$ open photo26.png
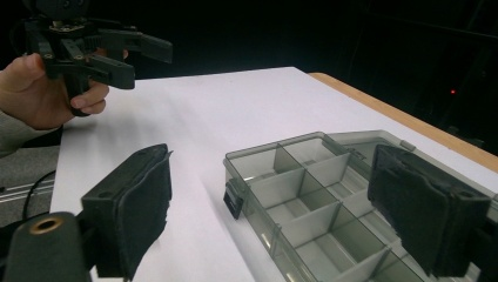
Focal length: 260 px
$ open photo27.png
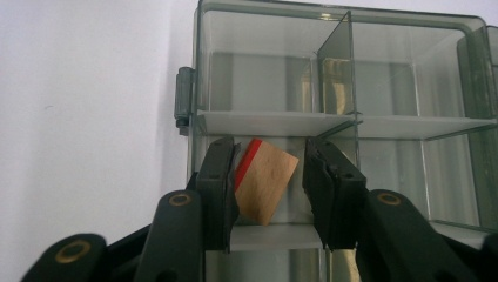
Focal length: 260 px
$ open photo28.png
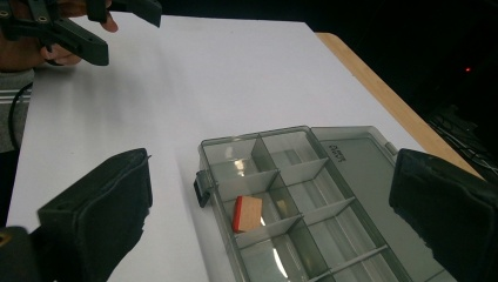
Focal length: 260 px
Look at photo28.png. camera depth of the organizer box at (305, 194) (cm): 28.7
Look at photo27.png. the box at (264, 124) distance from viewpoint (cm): 11.2
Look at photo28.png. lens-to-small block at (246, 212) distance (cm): 23.9
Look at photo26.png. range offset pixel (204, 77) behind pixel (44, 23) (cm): 30.1
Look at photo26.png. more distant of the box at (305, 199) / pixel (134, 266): box at (305, 199)
